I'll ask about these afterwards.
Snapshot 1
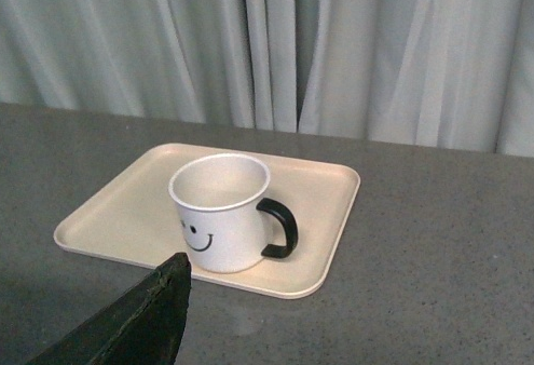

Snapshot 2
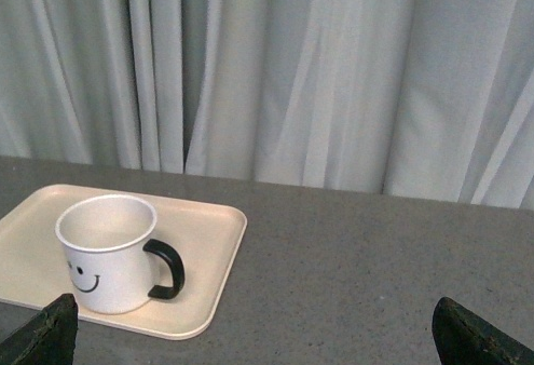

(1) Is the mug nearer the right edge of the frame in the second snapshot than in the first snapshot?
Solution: No.
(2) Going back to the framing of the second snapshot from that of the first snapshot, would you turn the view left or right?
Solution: Right.
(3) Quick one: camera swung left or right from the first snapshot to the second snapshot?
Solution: Right.
